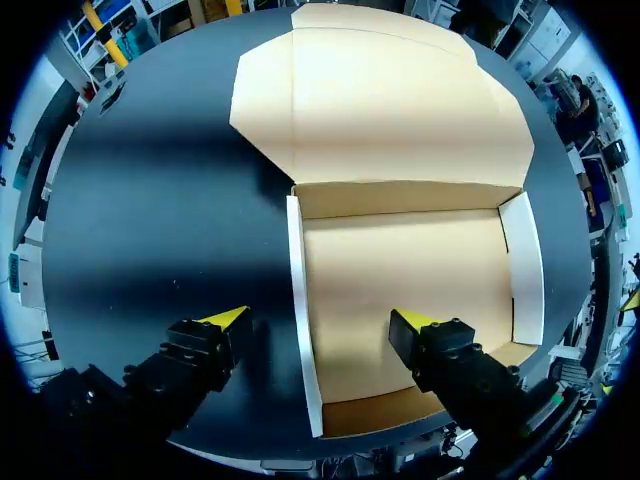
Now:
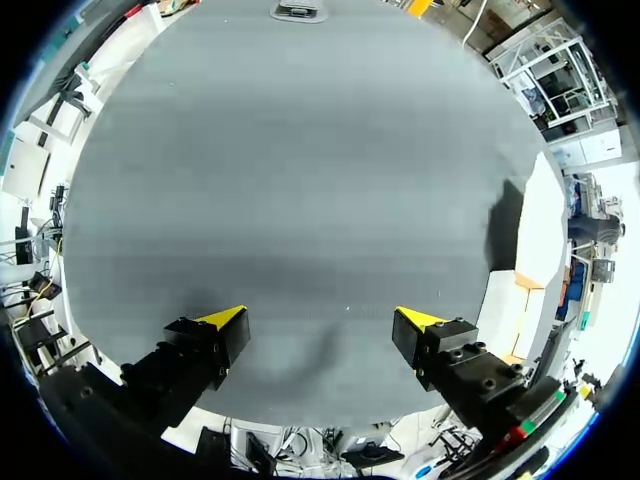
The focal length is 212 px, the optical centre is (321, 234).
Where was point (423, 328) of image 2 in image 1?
on the gripper
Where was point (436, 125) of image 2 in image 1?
[171, 109]
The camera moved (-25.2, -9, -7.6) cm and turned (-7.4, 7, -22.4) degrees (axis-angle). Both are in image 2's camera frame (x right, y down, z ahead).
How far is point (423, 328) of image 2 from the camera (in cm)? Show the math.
Same point in image 1: it moves with the camera, so can't triangulate
Depth ≈ 7.5 cm
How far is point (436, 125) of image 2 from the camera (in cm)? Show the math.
Same point in image 1: (171, 109)
Lens distortion: too large to triangulate
Depth ≈ 19.8 cm
